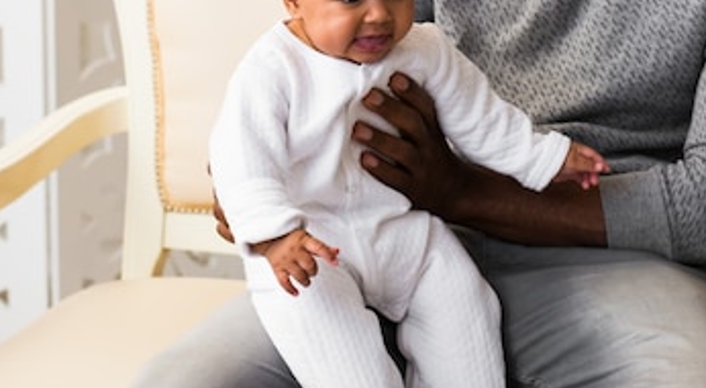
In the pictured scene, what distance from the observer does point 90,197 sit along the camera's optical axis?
8.14 ft

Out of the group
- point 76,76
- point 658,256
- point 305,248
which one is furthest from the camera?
point 76,76

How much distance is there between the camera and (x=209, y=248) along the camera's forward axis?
187 centimetres

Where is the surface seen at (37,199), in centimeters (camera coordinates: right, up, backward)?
(-49, -1, -243)

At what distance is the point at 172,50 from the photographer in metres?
1.85

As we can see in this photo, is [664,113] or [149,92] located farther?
[149,92]

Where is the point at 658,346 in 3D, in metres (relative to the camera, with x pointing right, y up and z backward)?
(0.27, -0.13, -1.35)

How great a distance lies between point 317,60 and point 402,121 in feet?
0.33

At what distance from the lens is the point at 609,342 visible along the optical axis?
4.53 ft

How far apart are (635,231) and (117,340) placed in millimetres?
552

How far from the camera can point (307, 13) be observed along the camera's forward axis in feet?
4.37

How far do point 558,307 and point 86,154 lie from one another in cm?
121

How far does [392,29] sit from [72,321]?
1.86ft

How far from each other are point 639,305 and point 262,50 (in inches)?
16.2

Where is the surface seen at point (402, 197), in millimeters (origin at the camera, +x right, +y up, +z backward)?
(46, -3, -1425)

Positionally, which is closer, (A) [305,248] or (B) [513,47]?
(A) [305,248]

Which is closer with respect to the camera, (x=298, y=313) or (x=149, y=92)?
(x=298, y=313)

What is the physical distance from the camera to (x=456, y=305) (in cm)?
139

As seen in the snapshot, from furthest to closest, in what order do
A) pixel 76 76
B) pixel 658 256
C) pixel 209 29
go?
pixel 76 76 > pixel 209 29 > pixel 658 256

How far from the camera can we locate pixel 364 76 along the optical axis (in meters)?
1.37

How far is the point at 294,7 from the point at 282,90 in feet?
0.24

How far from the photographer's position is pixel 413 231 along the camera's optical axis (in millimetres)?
1408

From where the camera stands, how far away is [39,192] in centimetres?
242
